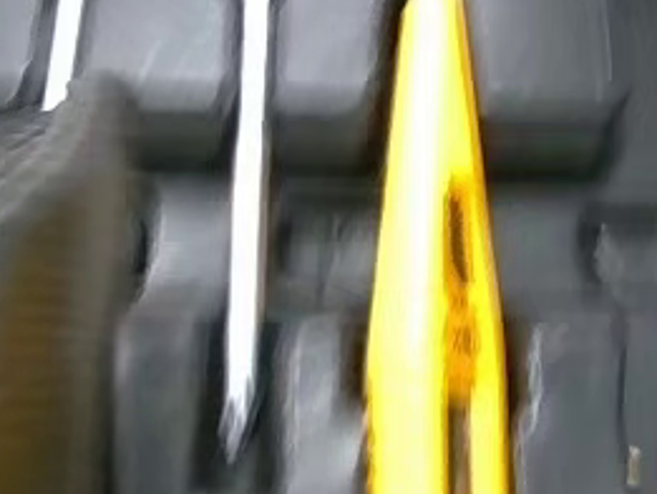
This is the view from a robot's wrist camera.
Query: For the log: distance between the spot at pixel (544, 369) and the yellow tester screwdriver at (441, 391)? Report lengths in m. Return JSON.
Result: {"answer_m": 0.015}
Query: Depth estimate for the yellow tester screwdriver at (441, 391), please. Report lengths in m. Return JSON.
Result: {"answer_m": 0.104}
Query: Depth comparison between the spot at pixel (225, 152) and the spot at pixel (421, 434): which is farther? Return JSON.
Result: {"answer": "spot at pixel (225, 152)"}
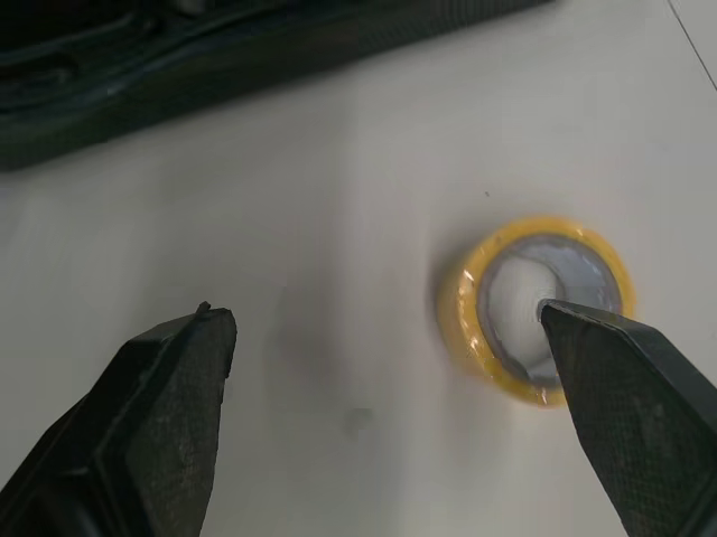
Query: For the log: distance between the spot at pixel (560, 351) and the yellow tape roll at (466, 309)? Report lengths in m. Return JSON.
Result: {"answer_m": 0.027}
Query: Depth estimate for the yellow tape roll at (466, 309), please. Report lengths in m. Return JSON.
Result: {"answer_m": 0.114}
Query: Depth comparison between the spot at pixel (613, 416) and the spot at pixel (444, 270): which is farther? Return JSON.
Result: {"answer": "spot at pixel (444, 270)"}
